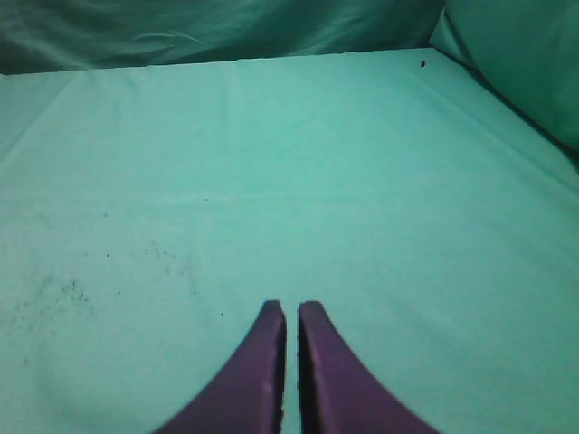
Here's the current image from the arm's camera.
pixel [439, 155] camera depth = 0.44 meters.
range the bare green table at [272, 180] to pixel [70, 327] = 0.21 meters.
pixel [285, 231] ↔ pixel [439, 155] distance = 0.18 meters.
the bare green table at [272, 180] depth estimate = 0.42 meters.
